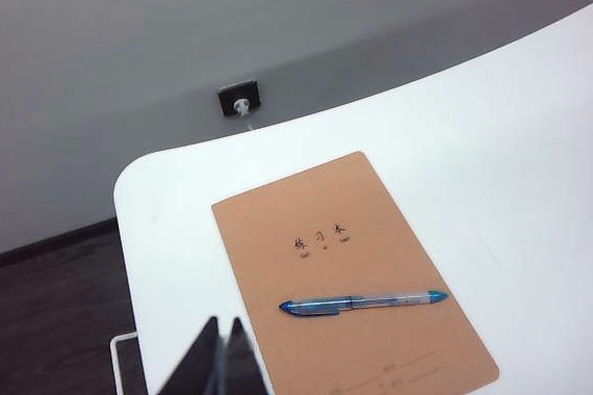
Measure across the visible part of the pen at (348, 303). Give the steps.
Real size ≈ 15.2 cm
Edges: (283, 309), (447, 296)
Size in pixels = √((447 − 283)² + (309 − 296)²) = 165 px
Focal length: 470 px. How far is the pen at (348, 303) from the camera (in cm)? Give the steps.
Depth = focal length × real size / size in pixels = 470 × 15.2 / 165 = 43.3 cm
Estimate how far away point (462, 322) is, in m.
0.42
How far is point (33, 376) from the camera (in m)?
1.15
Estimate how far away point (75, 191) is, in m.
1.15
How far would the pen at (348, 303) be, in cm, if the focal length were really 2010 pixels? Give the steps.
Depth = focal length × real size / size in pixels = 2010 × 15.2 / 165 = 185.2 cm
